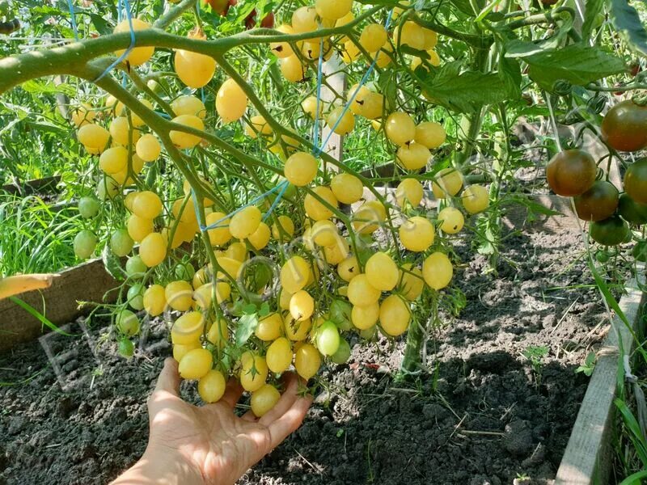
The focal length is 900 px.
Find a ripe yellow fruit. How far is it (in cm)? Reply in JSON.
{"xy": [137, 51], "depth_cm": 71.7}
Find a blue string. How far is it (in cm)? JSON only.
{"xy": [353, 97], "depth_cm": 84.8}
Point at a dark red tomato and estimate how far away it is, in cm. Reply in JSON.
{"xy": [571, 172], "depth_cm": 90.3}
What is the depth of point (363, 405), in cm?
115.1
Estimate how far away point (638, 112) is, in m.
0.840
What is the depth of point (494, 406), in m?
1.133
